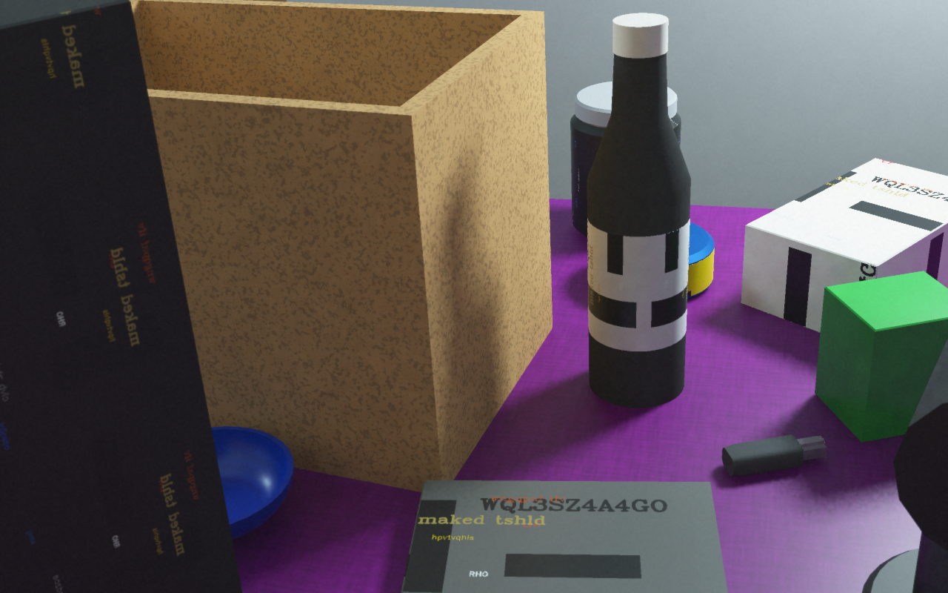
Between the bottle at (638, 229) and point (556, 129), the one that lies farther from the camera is point (556, 129).
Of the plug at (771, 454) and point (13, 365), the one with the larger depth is the plug at (771, 454).
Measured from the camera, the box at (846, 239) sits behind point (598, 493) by 153 mm.
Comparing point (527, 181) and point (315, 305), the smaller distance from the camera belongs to point (315, 305).
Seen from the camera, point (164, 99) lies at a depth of 590 mm.
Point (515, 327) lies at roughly 728 mm from the camera.
